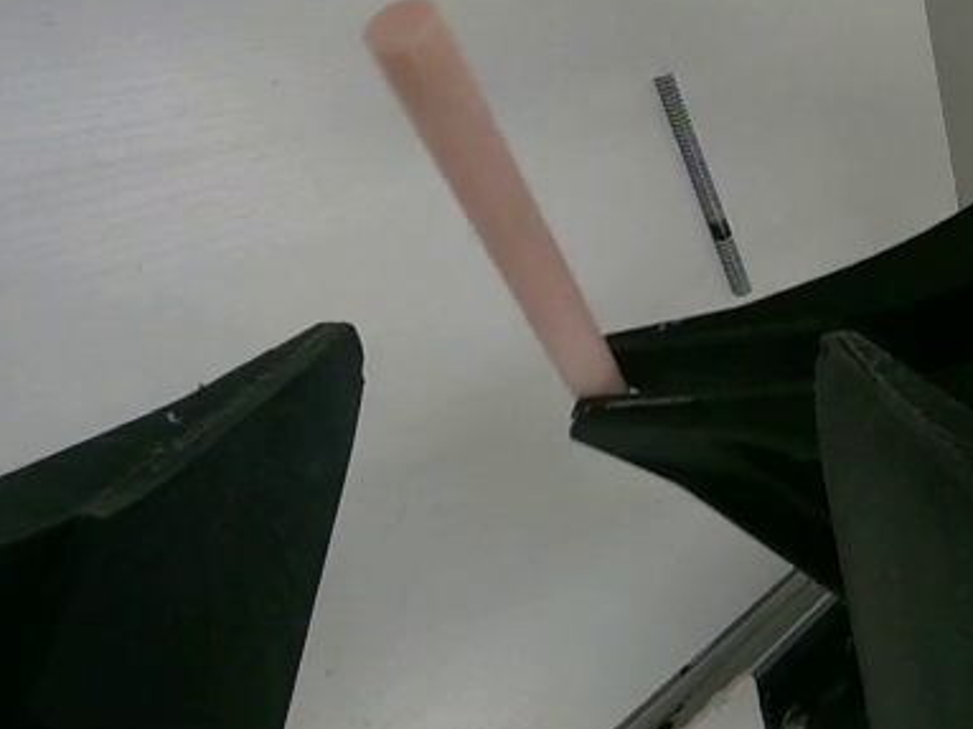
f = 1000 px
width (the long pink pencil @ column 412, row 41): 0.012 meters
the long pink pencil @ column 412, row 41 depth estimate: 0.160 meters
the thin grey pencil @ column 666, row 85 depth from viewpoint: 0.507 meters
